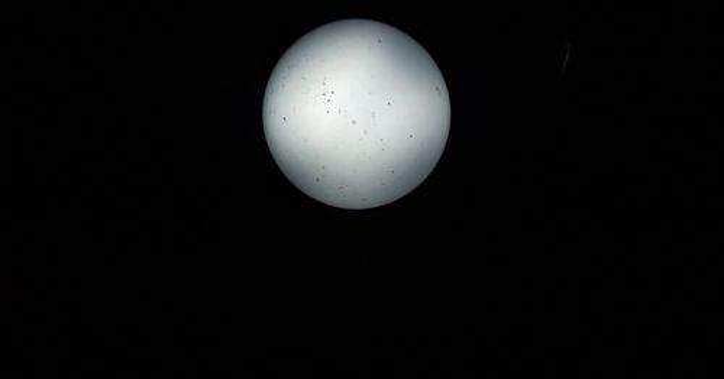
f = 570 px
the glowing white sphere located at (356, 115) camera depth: 0.723 m
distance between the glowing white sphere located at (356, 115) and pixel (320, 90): 0.058 m
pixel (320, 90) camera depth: 0.731 m
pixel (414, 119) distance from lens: 0.748 m
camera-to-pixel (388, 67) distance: 0.739 m
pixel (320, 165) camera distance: 0.759 m
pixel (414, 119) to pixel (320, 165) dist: 0.140 m
